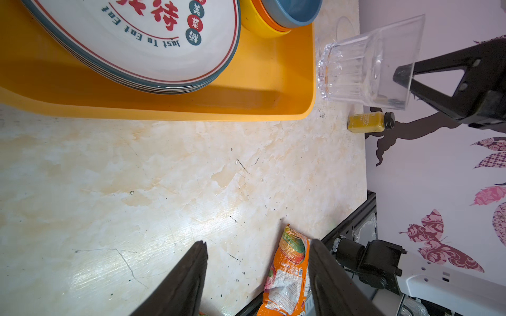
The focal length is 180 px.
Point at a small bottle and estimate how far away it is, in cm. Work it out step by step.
Position in the image: (375, 122)
Edge pixels: (370, 113), (371, 132)
Size in pixels = √((371 - 370)² + (132 - 113)²) = 19 px
Physical size ≈ 5.0 cm
Distance from the camera = focal length · physical size / size in pixels = 180 · 5.0 / 19 = 47.4 cm
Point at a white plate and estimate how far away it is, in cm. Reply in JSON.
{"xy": [150, 56], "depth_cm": 18.4}
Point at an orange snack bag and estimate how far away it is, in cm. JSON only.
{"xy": [287, 286], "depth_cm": 33.1}
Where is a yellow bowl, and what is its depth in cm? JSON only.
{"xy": [252, 20], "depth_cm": 24.3}
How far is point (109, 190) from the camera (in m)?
0.190
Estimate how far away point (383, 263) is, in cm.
37.7
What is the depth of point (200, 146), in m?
0.251
